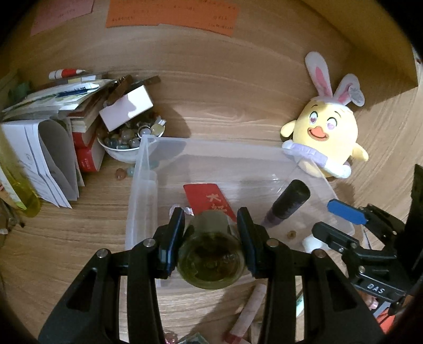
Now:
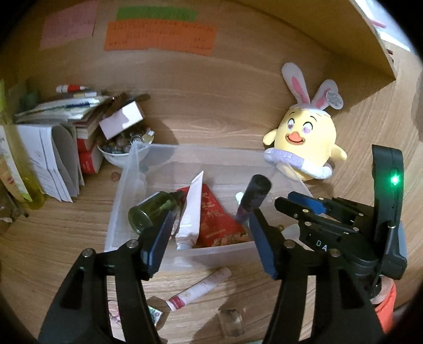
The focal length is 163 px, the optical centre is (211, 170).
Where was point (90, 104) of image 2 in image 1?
[88, 90]
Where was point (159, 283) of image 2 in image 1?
[183, 301]
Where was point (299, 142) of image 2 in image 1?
[322, 138]
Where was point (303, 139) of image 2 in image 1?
[326, 135]
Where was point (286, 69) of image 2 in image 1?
[310, 58]
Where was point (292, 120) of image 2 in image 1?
[315, 113]
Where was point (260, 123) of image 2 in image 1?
[278, 113]
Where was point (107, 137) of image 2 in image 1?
[110, 129]
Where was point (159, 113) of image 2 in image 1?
[170, 99]
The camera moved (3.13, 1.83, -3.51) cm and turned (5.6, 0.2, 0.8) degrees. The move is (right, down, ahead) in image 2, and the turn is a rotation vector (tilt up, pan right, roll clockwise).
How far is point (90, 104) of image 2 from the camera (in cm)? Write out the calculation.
In image 1: (88, 90)
Lens distortion: too large to triangulate
Estimated depth: about 16.5 cm
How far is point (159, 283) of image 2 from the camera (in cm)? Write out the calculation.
In image 1: (183, 301)
Lens distortion: too large to triangulate
Estimated depth: about 14.8 cm
